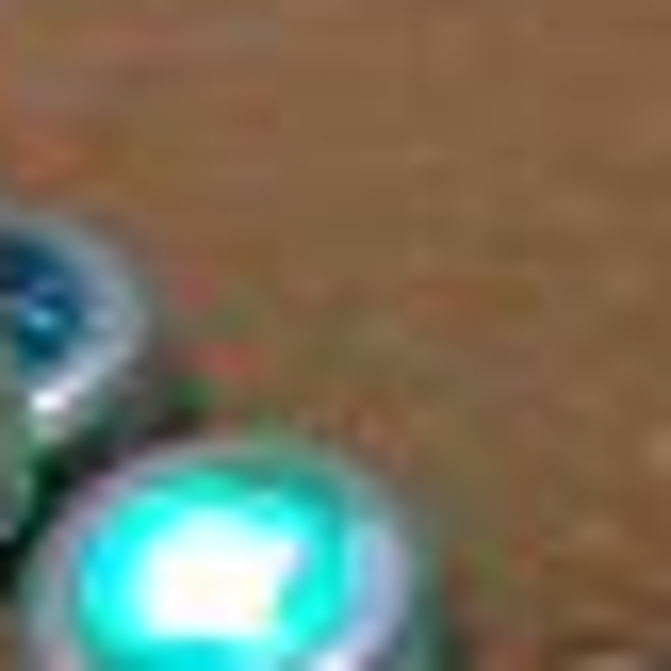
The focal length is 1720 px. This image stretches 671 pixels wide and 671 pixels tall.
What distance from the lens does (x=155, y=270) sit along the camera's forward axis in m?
0.381

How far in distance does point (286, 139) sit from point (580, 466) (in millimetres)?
127

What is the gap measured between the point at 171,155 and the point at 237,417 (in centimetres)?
9.0

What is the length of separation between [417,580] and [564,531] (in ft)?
0.166

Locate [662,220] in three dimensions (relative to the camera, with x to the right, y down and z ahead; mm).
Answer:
(70, -25, 366)

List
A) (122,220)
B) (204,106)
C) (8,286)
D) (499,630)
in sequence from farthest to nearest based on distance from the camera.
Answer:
(204,106)
(122,220)
(8,286)
(499,630)

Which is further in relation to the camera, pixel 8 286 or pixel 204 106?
pixel 204 106

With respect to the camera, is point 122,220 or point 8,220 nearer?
point 8,220

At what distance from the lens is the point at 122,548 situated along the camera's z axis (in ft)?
0.890

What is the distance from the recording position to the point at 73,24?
45.8 centimetres

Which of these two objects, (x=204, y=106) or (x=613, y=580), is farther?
(x=204, y=106)

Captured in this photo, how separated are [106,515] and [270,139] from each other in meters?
0.152

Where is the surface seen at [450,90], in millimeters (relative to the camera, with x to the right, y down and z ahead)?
(27, -58, 412)

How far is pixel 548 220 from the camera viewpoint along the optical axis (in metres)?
0.372

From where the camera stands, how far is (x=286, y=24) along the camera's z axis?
443 millimetres

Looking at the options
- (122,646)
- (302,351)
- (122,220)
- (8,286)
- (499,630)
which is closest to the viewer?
(122,646)

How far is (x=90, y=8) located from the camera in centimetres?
46.2

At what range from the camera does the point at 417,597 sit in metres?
0.265

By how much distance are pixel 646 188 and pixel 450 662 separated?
0.427 feet

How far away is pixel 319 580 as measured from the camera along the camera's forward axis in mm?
264

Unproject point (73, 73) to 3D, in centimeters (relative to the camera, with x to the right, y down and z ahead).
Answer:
(-6.5, -6.5, 44.1)

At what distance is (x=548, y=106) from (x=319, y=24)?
0.071 m

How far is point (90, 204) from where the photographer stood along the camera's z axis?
0.401 m
